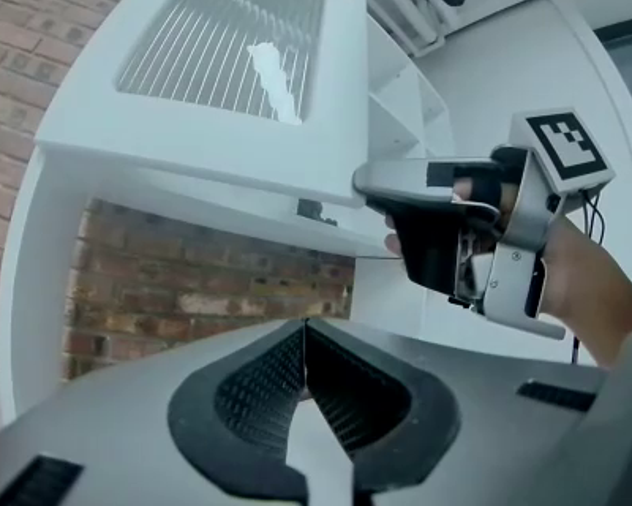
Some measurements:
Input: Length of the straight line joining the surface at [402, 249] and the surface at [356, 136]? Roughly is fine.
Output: 11cm.
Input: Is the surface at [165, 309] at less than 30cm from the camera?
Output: No.
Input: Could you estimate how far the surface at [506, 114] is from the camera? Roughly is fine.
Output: 89cm.
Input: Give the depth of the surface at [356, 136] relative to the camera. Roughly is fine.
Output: 19cm.
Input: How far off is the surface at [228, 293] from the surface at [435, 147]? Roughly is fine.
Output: 90cm.
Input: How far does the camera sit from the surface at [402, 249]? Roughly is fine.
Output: 20cm.
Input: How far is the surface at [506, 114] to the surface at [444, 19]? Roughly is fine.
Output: 63cm.
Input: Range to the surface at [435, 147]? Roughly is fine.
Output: 84cm.
